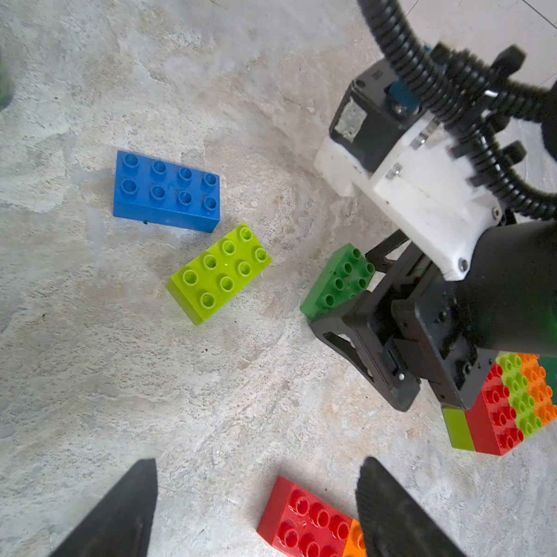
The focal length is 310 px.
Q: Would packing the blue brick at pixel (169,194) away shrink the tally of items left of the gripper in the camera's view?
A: Yes
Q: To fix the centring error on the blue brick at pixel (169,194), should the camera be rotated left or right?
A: Left
